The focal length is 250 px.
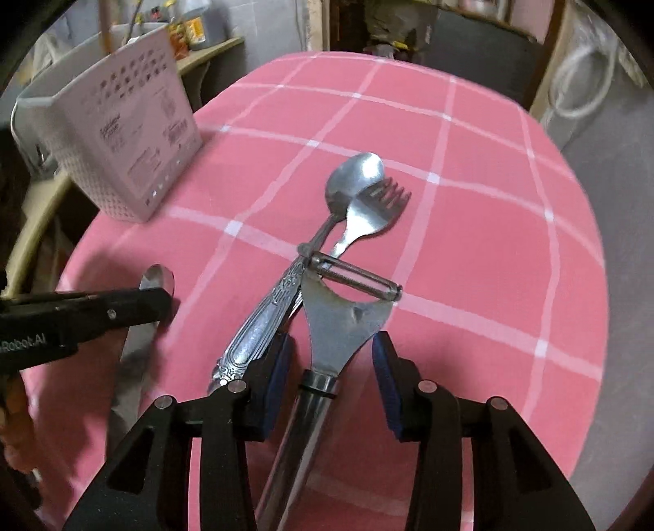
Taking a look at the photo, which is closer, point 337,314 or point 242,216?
point 337,314

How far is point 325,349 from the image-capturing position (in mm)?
106

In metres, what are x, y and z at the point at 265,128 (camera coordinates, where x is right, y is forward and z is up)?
(-0.054, 0.187, 0.129)

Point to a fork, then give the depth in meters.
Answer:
(376, 204), 0.133 meters

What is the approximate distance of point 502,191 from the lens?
5.55 inches

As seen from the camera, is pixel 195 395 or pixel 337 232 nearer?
pixel 195 395

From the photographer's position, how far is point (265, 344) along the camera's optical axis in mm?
104

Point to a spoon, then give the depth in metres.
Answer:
(355, 175), 0.142 metres

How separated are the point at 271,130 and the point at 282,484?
23.8 centimetres

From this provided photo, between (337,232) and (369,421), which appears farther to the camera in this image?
(337,232)

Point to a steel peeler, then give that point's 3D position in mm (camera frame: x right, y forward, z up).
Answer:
(348,302), at (9, 115, -12)

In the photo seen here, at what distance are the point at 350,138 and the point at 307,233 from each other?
0.316 ft

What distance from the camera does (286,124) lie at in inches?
7.33

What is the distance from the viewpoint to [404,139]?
0.170 m

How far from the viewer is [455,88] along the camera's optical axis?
20.1 cm

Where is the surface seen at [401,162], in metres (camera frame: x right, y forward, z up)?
(0.051, 0.158, 0.079)

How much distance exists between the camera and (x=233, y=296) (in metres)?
0.119

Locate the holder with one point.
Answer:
[129,129]

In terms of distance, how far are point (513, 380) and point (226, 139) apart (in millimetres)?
269

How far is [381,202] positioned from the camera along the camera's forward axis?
13.3cm

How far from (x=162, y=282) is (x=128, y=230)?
81 millimetres
